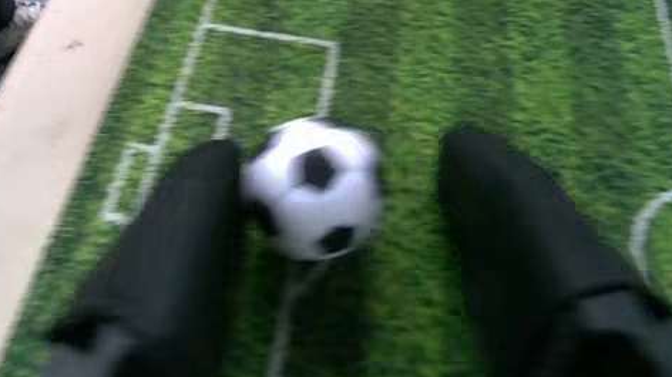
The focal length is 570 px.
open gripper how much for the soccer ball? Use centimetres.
2.1 cm
